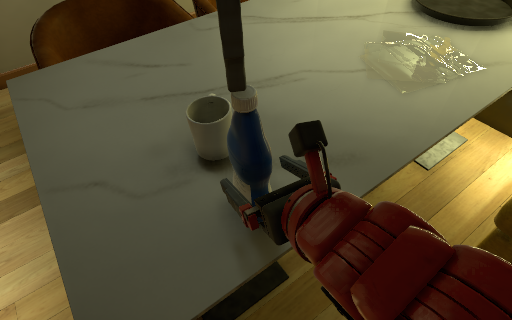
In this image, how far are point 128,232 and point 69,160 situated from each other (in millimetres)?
227

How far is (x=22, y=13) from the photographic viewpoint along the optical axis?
1.96m

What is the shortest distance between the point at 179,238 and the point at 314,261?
0.30 metres

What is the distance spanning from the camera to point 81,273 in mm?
449

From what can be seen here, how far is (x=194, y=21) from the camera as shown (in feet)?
3.25

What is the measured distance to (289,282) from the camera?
1168 mm

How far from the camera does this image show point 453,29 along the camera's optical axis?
88.2cm

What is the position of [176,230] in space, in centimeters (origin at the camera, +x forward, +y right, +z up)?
(49.0, -12.6, -11.2)

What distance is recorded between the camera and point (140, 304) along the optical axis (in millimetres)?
417

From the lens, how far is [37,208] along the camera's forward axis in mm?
1447

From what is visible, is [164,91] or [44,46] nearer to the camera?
[164,91]

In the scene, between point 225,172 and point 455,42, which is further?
point 455,42

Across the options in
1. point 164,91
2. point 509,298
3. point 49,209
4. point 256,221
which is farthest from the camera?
point 164,91

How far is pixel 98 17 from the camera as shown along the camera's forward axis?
117.7 centimetres

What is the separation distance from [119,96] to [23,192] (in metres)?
1.17

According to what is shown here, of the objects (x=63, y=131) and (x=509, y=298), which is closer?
(x=509, y=298)

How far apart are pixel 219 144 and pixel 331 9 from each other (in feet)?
2.35

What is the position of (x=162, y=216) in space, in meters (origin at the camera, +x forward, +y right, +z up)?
(0.508, -0.154, -0.093)

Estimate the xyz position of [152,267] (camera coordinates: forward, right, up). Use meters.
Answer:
(0.451, -0.151, -0.157)

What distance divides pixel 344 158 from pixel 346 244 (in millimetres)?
384

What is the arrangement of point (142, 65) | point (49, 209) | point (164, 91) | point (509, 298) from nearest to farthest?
point (509, 298) → point (49, 209) → point (164, 91) → point (142, 65)

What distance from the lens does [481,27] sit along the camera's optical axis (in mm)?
882

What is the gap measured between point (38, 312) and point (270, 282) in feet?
2.82
